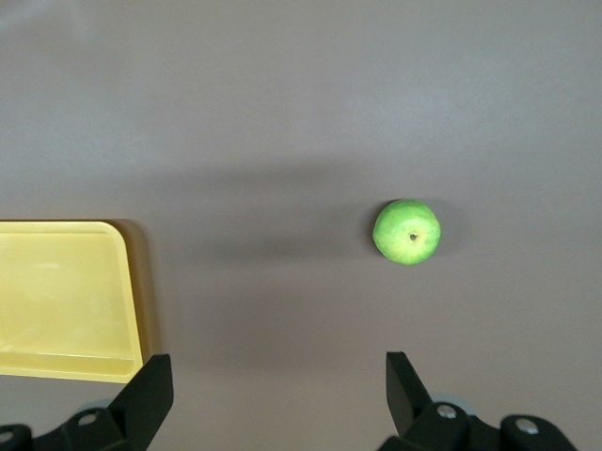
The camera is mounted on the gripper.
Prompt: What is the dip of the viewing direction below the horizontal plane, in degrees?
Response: Around 74 deg.

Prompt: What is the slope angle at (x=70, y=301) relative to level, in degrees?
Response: Around 0 deg.

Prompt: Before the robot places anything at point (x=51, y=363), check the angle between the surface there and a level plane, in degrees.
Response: Around 59 deg.

